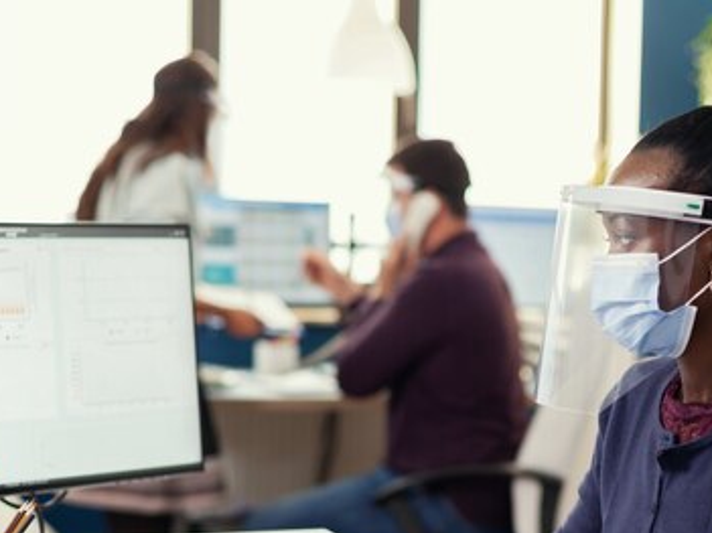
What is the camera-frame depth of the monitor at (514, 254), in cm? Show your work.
Edge pixels: (522, 207), (522, 309)
Physical span across the line of sight ≈ 32.5 cm
Span in pixels = 309 − 207 = 102 px
Focal length ≈ 1640 px
Depth = focal length × physical span / span in pixels = 1640 × 32.5 / 102 = 522.5 cm
